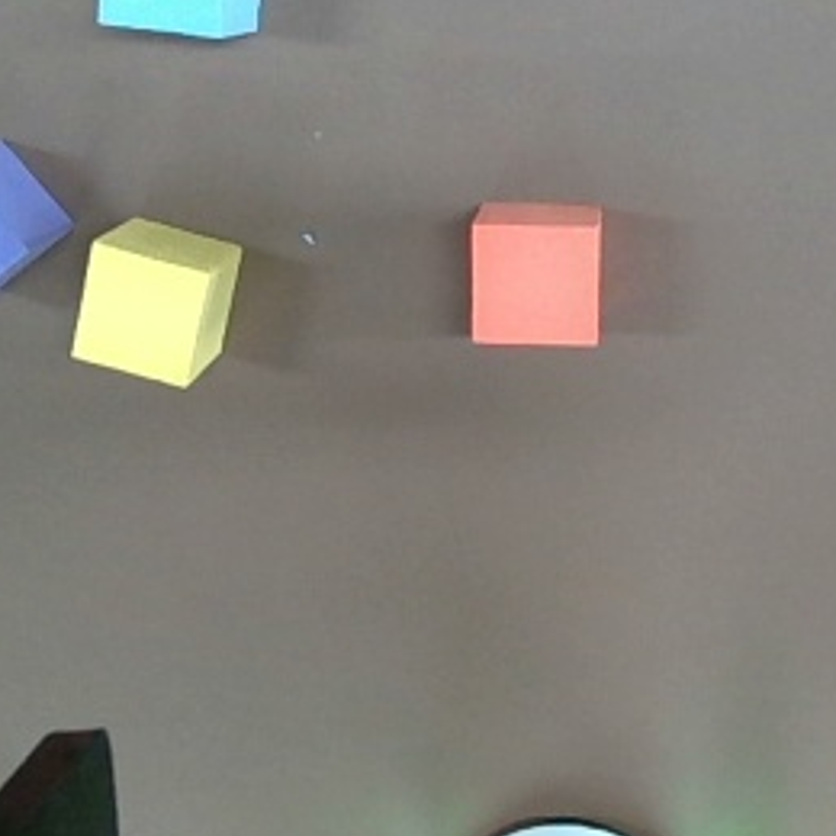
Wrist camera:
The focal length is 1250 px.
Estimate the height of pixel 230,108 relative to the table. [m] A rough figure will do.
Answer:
0.00 metres.
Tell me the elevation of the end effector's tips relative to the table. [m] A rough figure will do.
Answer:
0.50 metres.
